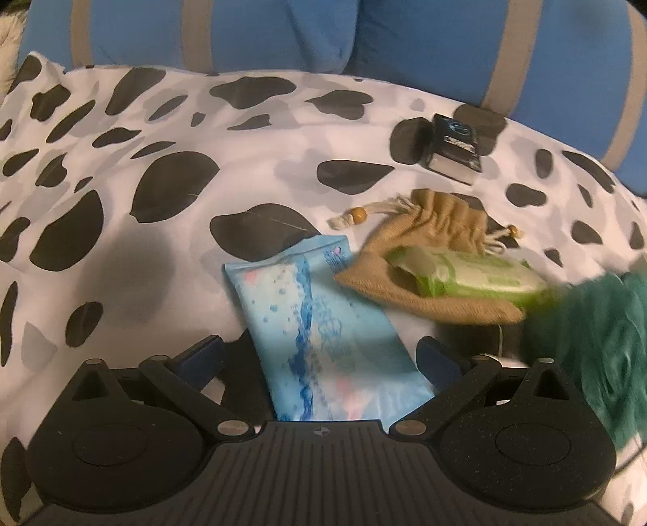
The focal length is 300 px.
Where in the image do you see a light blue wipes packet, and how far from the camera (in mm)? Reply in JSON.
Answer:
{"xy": [324, 336], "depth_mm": 148}

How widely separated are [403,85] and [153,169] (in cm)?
30.2

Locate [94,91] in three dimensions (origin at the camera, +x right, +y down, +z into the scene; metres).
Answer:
(-0.333, -0.262, 0.286)

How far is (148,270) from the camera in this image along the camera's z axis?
0.533 ft

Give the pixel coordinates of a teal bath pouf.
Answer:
[599, 344]

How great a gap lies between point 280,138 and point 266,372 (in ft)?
0.582

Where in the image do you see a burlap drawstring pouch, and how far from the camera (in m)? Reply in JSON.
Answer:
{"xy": [436, 221], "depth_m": 0.198}

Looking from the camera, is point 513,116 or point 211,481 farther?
point 513,116

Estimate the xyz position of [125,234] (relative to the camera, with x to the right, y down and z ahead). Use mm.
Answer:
(-137, -25, 178)

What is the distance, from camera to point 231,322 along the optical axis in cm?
16.3

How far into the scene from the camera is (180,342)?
0.149m

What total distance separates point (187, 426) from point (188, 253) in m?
0.134

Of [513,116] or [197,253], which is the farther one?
[513,116]

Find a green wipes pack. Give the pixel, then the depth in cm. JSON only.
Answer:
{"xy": [473, 275], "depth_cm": 14.5}

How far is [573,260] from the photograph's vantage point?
207 millimetres

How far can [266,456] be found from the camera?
0.050 metres

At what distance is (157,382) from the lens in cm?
7.6

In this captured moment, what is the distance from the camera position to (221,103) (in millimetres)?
288

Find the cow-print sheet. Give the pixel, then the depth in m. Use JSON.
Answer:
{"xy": [121, 170], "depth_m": 0.212}

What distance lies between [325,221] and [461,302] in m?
0.105

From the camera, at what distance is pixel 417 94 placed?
0.302 meters

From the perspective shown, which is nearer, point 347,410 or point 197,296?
point 347,410
